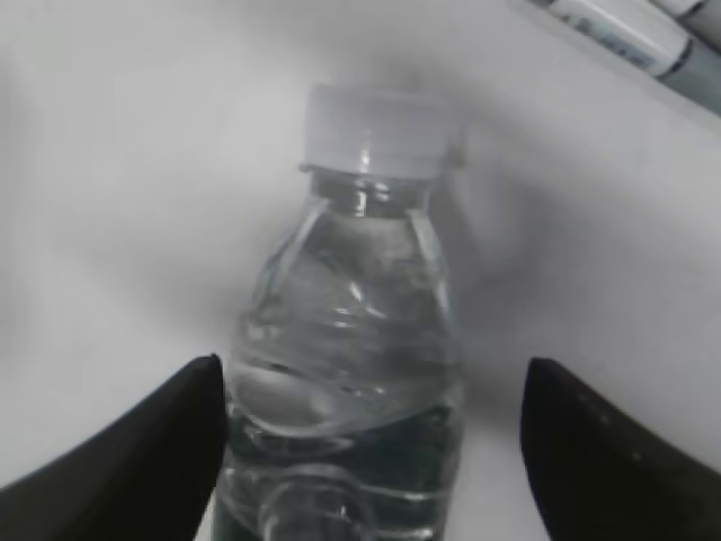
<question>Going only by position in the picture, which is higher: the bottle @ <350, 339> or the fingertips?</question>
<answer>the bottle @ <350, 339></answer>
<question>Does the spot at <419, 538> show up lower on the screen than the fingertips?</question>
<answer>yes</answer>
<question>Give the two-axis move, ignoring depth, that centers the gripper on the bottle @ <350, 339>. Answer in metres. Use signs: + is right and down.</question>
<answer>(-0.005, -0.005)</answer>
